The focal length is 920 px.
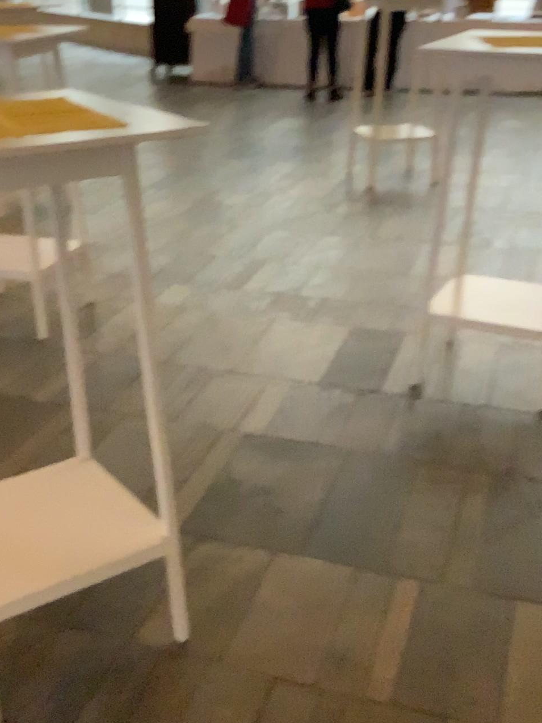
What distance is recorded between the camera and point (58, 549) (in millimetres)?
1977

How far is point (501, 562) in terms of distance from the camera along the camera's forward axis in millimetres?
2435

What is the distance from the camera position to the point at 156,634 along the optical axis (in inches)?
84.4

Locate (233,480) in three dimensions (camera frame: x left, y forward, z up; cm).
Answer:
(11, 280, -37)

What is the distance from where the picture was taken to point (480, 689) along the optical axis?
2007 mm

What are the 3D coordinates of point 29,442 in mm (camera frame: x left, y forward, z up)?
(775, 2908, -261)

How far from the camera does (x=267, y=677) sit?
2.03m

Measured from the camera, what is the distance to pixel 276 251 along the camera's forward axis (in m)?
4.88

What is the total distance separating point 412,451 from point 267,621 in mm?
954

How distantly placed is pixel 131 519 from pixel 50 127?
904mm

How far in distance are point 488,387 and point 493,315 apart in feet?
0.88

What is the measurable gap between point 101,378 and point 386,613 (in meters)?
1.45

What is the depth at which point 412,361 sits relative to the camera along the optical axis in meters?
3.60

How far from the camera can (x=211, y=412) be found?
3214mm

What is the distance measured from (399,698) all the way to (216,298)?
8.37 ft

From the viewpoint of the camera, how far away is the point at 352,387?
134 inches

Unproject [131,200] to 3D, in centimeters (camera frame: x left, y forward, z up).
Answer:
(26, 170, 30)
